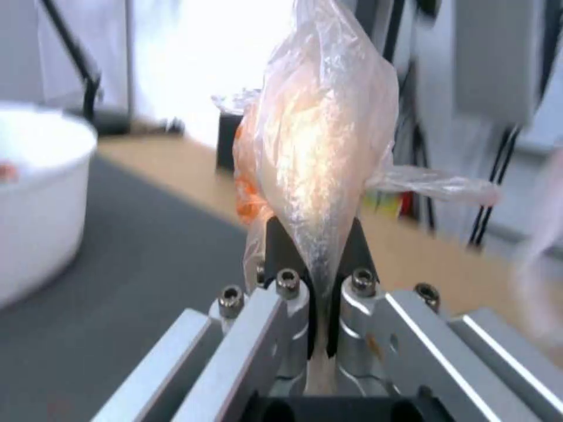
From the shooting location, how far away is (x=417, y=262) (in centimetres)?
42.2

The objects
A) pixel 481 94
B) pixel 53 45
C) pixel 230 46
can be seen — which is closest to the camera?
pixel 230 46

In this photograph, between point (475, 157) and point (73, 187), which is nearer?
point (73, 187)

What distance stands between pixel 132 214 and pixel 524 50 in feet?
4.932

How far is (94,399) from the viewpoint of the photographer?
204mm

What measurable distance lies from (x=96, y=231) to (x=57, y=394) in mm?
184

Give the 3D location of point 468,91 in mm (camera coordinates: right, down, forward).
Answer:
(998, -483, 1530)

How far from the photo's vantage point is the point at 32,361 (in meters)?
0.218

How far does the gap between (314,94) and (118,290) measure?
26.4 centimetres

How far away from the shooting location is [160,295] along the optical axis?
0.288 meters

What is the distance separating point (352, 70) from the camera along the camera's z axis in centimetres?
11.5

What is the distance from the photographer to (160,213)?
0.407 m

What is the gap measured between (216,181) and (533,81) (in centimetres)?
135.9

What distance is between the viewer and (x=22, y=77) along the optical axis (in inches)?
35.72

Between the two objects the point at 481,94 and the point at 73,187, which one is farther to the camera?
the point at 481,94

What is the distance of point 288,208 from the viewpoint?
0.113 meters

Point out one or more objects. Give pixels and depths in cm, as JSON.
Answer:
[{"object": "bowl", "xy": [35, 193], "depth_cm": 22.9}]

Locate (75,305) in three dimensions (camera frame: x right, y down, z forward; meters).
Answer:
(-0.192, 0.066, 0.262)
